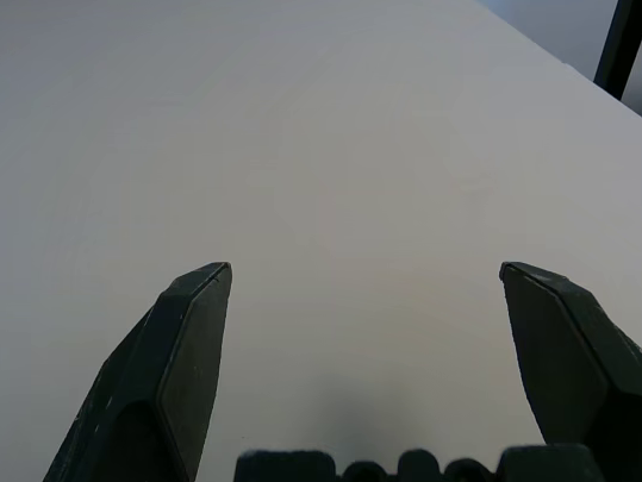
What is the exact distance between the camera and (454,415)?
0.151 meters

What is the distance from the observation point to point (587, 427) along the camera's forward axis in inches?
3.21

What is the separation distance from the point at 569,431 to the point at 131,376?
0.081m

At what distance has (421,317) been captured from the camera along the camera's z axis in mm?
186

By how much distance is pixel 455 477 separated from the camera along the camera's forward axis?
0.061 metres

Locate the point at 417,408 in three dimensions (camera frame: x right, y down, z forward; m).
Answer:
(0.032, 0.056, 0.155)

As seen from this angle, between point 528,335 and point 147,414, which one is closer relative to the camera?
point 147,414

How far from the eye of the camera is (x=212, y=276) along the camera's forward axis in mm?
108

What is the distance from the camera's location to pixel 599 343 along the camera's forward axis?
8.4 centimetres

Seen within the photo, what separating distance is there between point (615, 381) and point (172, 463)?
0.248ft

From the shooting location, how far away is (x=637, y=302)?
7.04 inches

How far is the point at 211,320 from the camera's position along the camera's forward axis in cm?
10.3

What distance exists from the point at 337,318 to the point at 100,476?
0.434 ft

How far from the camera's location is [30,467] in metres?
0.153

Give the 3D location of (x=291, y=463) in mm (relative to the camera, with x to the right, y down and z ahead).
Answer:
(-4, 29, 61)

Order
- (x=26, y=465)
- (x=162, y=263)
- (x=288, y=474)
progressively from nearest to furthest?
(x=288, y=474)
(x=26, y=465)
(x=162, y=263)

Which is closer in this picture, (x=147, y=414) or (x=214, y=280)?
(x=147, y=414)

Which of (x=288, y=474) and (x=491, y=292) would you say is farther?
(x=491, y=292)

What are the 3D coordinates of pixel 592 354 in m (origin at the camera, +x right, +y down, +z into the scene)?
(0.049, 0.020, 0.082)

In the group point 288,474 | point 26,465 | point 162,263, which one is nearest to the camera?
point 288,474

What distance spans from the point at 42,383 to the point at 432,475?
0.173m
